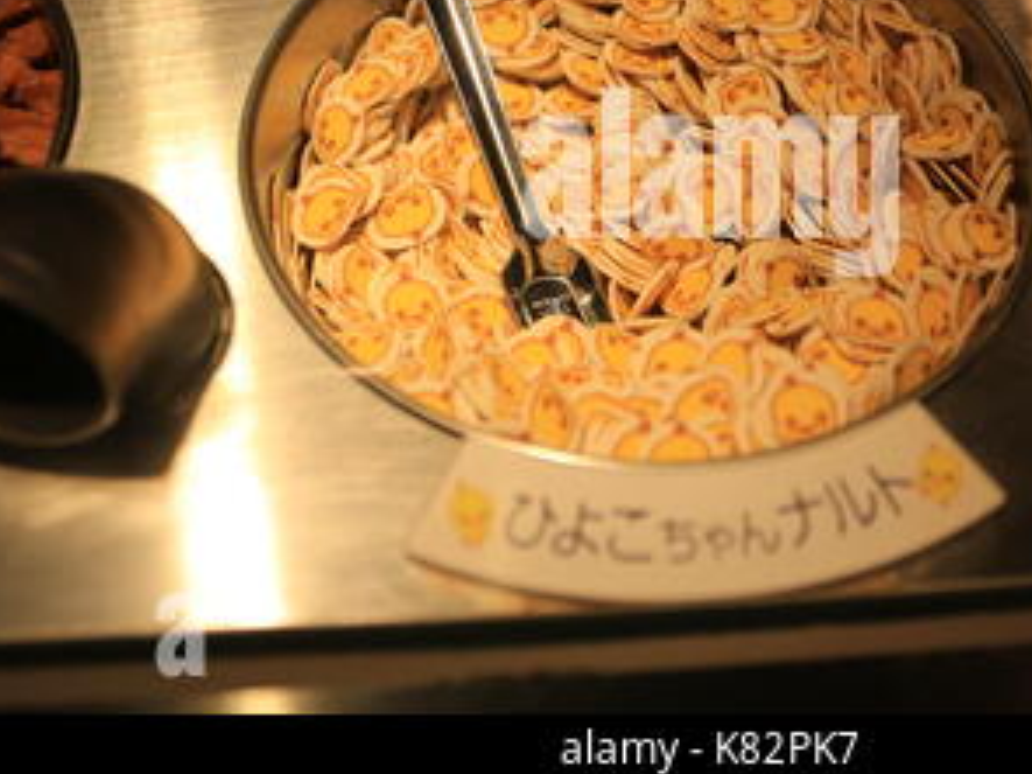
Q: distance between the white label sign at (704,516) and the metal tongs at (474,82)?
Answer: 6.0 inches
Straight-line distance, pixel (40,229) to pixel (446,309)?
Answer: 4.7 inches
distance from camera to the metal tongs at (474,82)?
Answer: 21.5 inches
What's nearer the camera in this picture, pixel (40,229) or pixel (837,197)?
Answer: pixel (40,229)
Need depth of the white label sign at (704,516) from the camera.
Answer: 18.7 inches
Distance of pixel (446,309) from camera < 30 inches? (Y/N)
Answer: Y
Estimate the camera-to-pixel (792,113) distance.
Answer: 22.9 inches
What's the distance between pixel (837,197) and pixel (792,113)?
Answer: 1.4 inches
